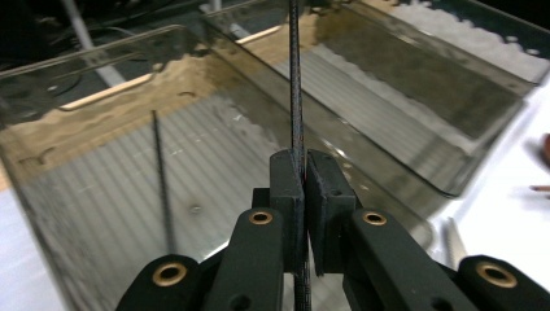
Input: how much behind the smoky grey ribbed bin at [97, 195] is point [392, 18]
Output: about 9.1 centimeters
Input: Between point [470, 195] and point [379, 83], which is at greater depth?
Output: point [379, 83]
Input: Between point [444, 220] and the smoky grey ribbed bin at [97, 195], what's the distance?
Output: about 29.1 centimeters
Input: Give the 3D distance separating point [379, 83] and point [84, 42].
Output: about 145.9 centimeters
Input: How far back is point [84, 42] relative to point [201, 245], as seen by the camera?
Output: about 109.0 centimeters
